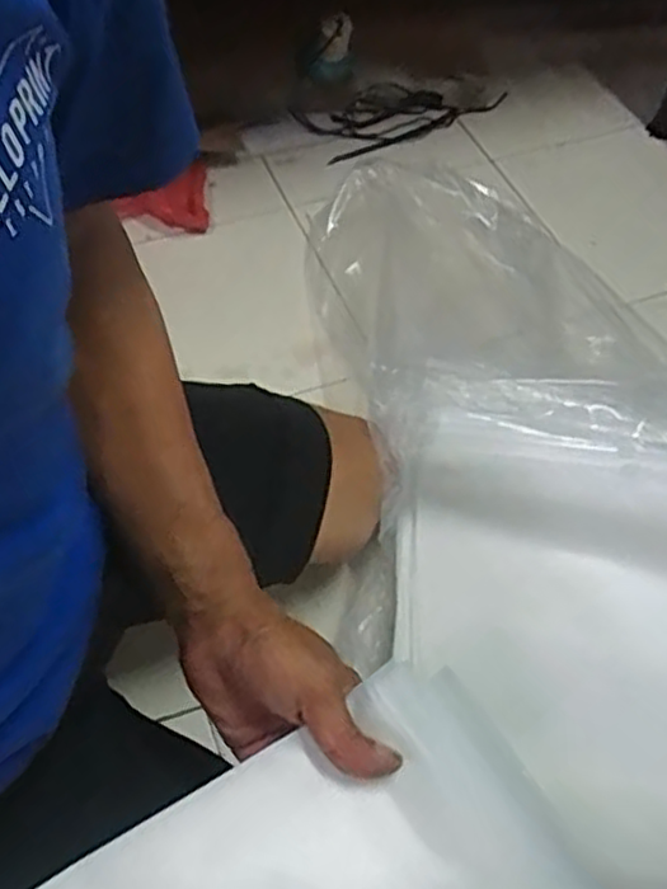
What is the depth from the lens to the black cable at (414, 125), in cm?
120.8
